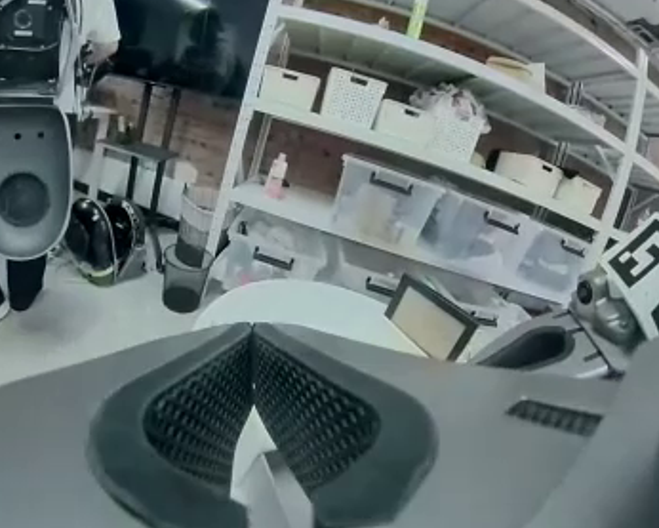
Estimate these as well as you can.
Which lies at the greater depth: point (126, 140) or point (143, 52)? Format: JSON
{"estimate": "point (126, 140)"}

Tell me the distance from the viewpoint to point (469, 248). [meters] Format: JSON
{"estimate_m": 1.29}

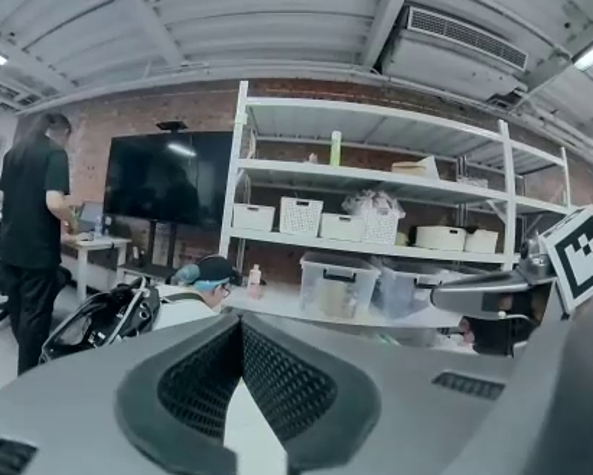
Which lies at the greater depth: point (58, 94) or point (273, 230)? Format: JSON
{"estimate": "point (58, 94)"}

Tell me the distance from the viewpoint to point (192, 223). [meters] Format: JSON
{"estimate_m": 1.43}

